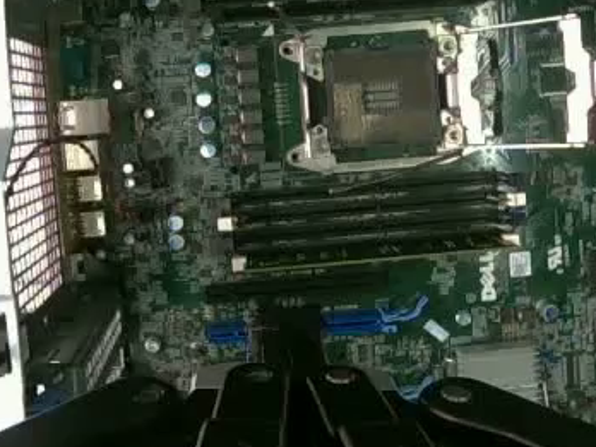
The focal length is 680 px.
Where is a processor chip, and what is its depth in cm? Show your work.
Position in the image: (382, 89)
Edge pixels: (328, 100), (437, 95)
Size in pixels = sqrt((437 - 328)^2 + (100 - 95)^2) = 109 px
Physical size: about 5.8 cm
Depth = focal length * physical size / size in pixels = 680 * 5.8 / 109 = 36.2 cm
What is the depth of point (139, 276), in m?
0.355
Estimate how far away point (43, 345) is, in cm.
25.8
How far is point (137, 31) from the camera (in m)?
0.352
